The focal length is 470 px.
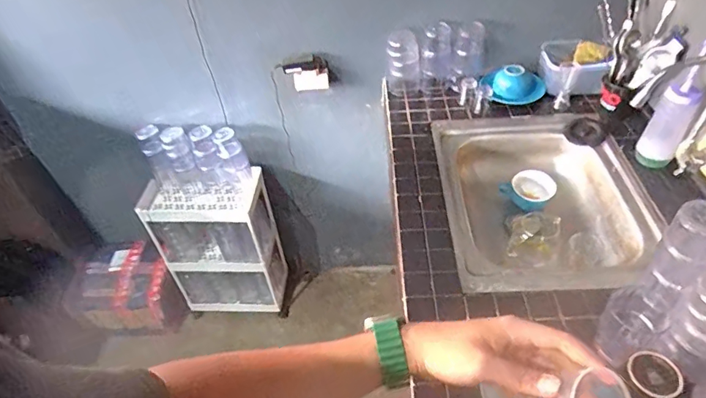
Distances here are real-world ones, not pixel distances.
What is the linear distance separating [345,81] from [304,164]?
1.375ft

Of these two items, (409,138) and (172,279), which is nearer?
(409,138)

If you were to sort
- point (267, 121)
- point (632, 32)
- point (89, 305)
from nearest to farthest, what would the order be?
point (632, 32) < point (267, 121) < point (89, 305)

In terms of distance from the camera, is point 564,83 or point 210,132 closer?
point 564,83

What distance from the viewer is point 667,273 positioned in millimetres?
680

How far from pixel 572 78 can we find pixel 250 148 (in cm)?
100.6

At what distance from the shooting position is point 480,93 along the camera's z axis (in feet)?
4.00

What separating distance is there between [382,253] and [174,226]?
0.83 metres

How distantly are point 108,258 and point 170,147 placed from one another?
630 mm

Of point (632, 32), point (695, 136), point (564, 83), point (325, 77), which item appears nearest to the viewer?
point (695, 136)

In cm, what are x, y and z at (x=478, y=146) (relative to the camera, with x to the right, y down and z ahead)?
(31.7, -13.4, 118.9)

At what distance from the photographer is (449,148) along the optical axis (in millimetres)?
1168

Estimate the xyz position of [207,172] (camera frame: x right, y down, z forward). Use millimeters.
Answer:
(-475, -85, 1529)

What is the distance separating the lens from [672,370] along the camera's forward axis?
0.60 m

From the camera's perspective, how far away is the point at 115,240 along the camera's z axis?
78.49 inches

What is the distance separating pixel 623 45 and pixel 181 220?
4.314 feet

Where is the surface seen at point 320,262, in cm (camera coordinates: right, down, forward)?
(-13.3, 26.2, 194.5)

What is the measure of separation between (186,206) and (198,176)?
0.347 ft

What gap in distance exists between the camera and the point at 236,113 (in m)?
1.46

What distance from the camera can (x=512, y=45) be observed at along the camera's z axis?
4.462 ft

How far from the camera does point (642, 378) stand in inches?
24.06

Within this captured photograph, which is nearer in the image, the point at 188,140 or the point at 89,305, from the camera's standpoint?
the point at 188,140

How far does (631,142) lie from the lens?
105.1 cm
